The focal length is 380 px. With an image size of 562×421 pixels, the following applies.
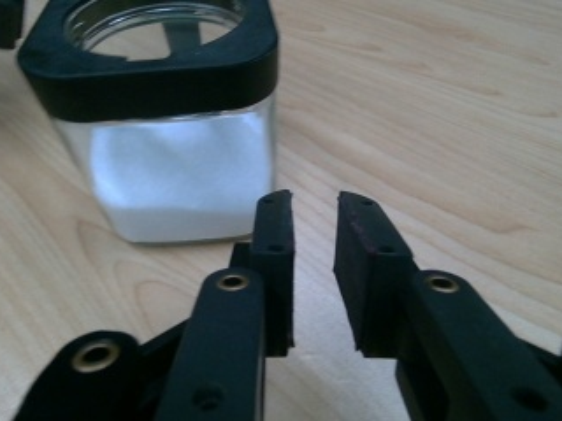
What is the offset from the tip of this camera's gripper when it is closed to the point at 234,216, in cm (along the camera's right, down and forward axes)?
(-2.7, -0.4, 3.7)

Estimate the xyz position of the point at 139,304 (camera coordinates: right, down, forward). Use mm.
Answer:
(-53, 35, 144)

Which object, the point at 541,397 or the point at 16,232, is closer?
the point at 541,397

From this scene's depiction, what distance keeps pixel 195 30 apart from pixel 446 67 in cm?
18.0

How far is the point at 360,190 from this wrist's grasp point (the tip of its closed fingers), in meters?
0.08

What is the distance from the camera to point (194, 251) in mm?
159

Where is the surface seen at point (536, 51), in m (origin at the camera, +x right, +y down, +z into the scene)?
(0.179, -0.112, 0.265)

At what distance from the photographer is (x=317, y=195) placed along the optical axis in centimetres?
17.9

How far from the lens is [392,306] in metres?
0.08

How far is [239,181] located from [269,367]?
0.225ft

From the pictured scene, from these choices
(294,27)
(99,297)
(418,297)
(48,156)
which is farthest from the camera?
(294,27)

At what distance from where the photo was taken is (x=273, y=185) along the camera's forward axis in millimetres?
162

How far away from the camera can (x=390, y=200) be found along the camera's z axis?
0.580 feet

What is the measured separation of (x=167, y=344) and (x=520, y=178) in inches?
7.33

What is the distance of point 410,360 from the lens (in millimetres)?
73

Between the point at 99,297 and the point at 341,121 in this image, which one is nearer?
the point at 99,297

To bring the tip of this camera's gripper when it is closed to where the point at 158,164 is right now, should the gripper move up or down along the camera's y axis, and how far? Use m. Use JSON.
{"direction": "up", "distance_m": 0.023}

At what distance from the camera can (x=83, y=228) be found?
0.548 ft

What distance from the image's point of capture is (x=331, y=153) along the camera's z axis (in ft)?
0.65

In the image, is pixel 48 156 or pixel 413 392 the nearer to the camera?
pixel 413 392

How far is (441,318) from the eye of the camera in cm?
6.2

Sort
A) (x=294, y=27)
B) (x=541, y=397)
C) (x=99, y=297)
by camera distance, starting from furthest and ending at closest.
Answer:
(x=294, y=27) → (x=99, y=297) → (x=541, y=397)

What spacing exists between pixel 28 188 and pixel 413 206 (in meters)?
0.18

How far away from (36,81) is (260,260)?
0.08 meters

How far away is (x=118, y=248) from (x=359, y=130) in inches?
5.34

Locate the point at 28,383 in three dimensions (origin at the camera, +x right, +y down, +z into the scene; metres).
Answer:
(-0.083, 0.057, 0.126)

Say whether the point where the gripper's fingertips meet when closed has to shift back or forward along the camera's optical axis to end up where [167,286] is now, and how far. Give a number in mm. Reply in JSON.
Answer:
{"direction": "forward", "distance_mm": 36}
